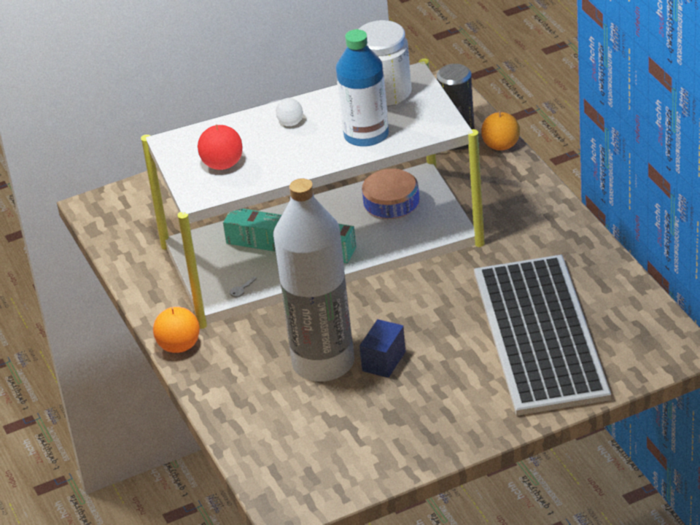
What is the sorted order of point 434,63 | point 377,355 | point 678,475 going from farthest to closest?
point 434,63, point 678,475, point 377,355

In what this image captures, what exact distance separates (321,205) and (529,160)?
0.581 m

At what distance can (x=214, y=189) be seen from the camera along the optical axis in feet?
9.771

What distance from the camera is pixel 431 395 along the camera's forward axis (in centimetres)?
292.0

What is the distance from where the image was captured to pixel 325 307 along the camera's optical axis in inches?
113.28

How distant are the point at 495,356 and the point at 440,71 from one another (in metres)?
0.523

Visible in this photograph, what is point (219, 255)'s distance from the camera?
3.162 m

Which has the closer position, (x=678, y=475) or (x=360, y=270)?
(x=360, y=270)

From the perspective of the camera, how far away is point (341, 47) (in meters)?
3.754

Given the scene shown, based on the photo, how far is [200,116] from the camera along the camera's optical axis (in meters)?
3.706

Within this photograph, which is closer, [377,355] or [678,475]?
[377,355]

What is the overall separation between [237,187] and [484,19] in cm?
235.0

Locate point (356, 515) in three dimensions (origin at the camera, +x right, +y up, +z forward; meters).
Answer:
(0.009, -0.327, 2.769)

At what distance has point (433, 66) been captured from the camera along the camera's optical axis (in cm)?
508.8

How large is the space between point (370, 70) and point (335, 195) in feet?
1.127

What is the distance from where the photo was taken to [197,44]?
3.617 metres

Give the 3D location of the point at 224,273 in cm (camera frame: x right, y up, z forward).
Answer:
(-18.3, -1.5, 313.0)
